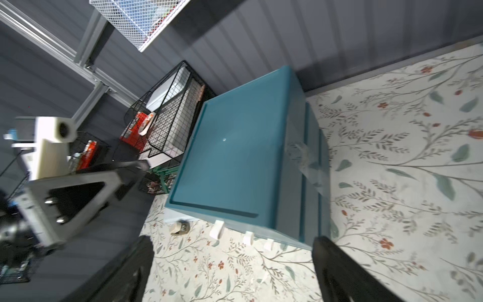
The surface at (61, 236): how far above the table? Its height is 32.7 cm.
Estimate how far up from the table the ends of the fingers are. The drop is 28.5 cm.
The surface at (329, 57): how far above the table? Its height is 7.3 cm.
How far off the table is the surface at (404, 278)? It's 0.0 cm up.
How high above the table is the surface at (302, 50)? Its height is 11.7 cm.
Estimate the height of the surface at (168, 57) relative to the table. Its height is 28.1 cm.
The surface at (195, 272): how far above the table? It's 0.0 cm up.
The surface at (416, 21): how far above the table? Its height is 7.6 cm.
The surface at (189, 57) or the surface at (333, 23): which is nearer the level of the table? The surface at (333, 23) is lower.
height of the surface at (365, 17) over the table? Its height is 12.4 cm.
